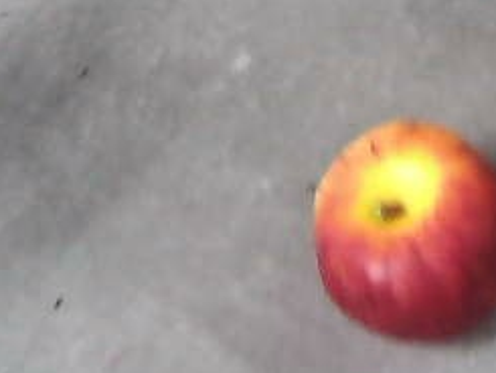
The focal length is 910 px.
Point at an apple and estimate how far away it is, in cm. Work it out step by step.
Position in the image: (418, 219)
Edge pixels: (418, 122), (418, 337)
Apparent size = 337 - 122 = 215 px
Actual size ≈ 7.3 cm
Distance = focal length * actual size / apparent size = 910 * 7.3 / 215 = 30.9 cm
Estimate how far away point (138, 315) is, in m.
0.388
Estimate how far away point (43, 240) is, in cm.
42.0
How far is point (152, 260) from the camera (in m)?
0.397
